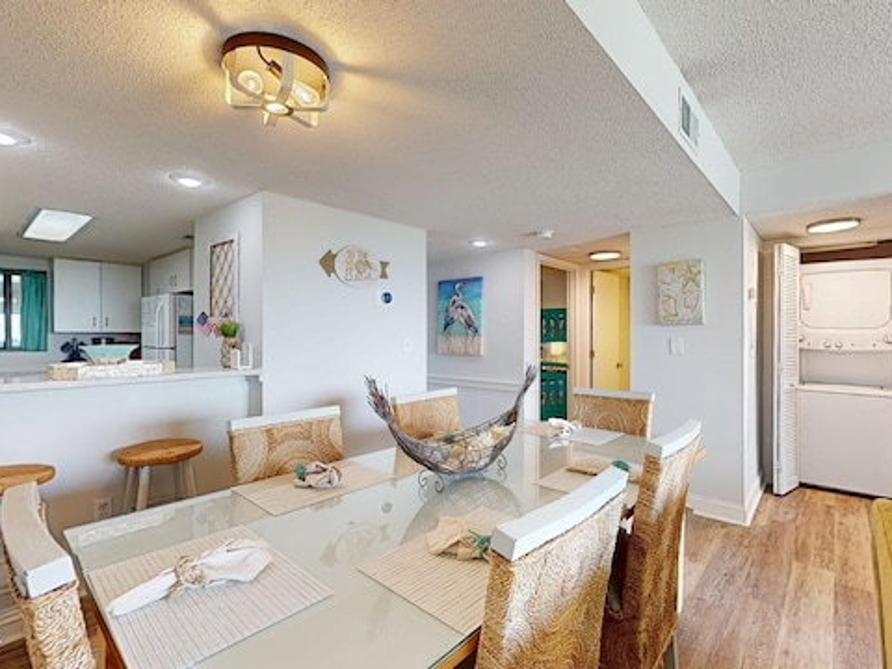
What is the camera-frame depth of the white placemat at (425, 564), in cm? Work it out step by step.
Edge pixels: (369, 561), (476, 629)
Actual size across the view: about 28.3 cm
Apparent size = sqrt((476 - 369)^2 + (629 - 561)^2) = 127 px
Focal length: about 440 px
Distance = focal length * actual size / apparent size = 440 * 28.3 / 127 = 98.0 cm
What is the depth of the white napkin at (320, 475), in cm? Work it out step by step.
Edge pixels: (292, 474), (342, 476)
Actual size across the view: about 17.1 cm
Apparent size = sqrt((342 - 292)^2 + (476 - 474)^2) = 50 px
Distance = focal length * actual size / apparent size = 440 * 17.1 / 50 = 150.5 cm
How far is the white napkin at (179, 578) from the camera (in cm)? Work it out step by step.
Edge pixels: (111, 600), (274, 557)
Actual size across the view: about 36.1 cm
Apparent size = sqrt((274 - 111)^2 + (600 - 557)^2) = 169 px
Distance = focal length * actual size / apparent size = 440 * 36.1 / 169 = 94.0 cm
